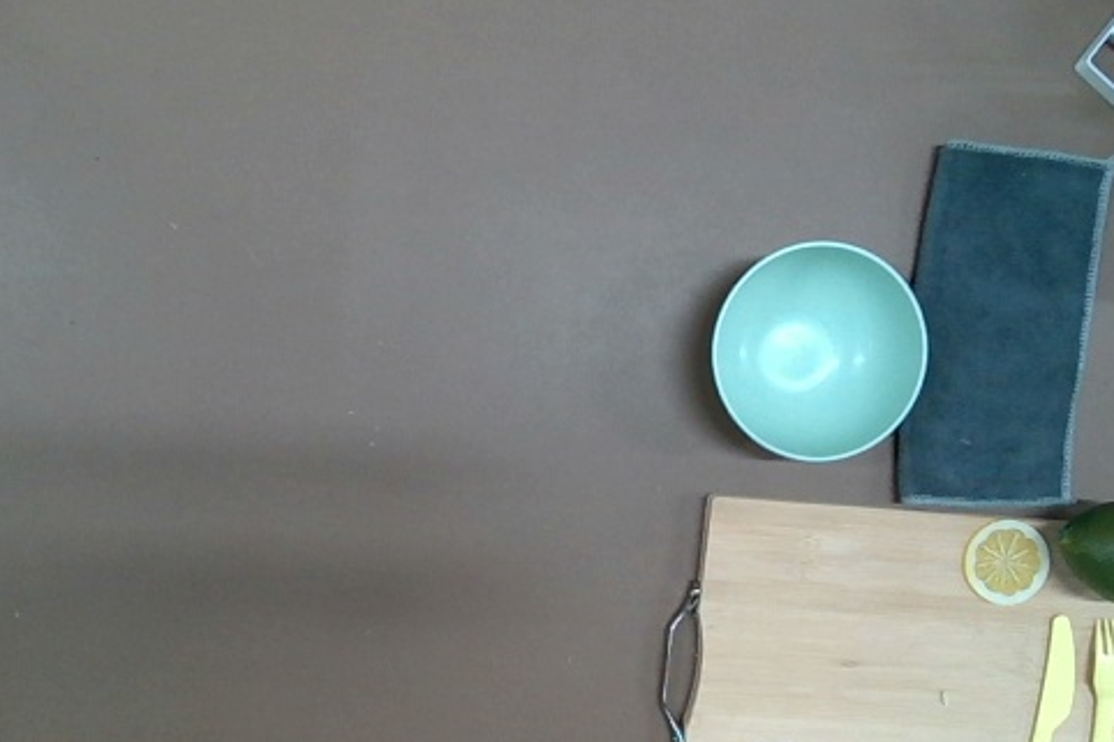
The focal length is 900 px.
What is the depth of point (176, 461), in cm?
58.3
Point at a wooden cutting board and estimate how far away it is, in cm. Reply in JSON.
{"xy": [853, 650], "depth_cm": 60.3}
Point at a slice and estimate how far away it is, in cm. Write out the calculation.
Location: (1008, 560)
Edge pixels: (964, 562), (1050, 562)
Span in the image = 1050 - 964 = 86 px
Actual span ≈ 5.9 cm
Depth = focal length * actual span / span in the image = 900 * 5.9 / 86 = 61.7 cm
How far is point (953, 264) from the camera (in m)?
0.591
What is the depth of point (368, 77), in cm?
56.7
